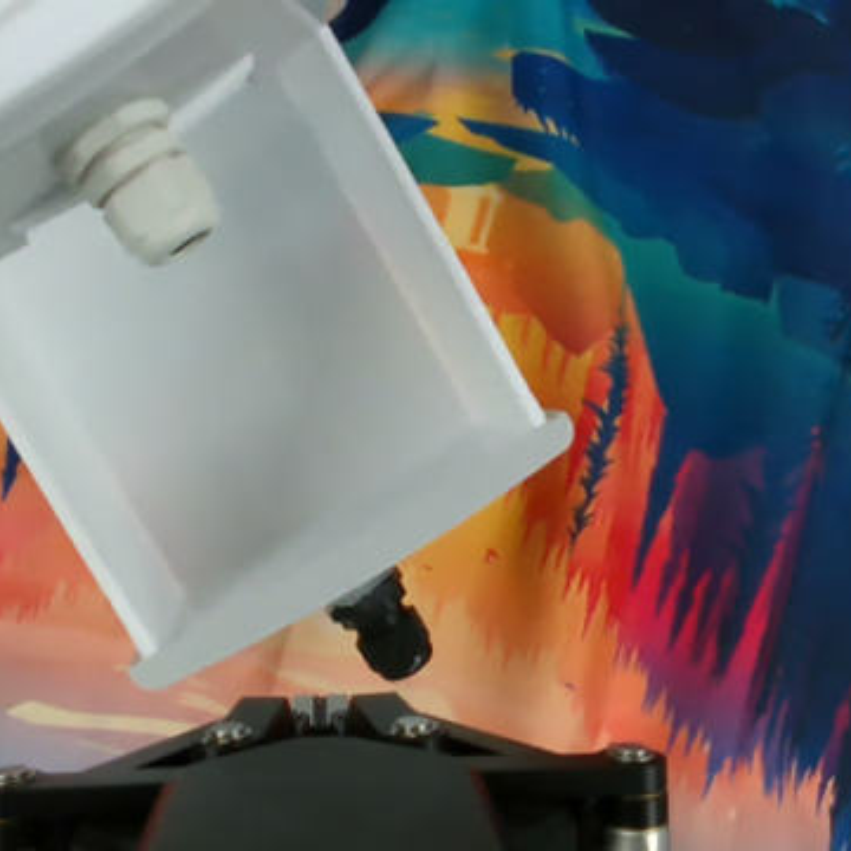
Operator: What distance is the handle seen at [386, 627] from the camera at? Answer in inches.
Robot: 14.5 in
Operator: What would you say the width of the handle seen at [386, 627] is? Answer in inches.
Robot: 0.9 in
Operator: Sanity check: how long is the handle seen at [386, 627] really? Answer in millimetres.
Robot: 38 mm
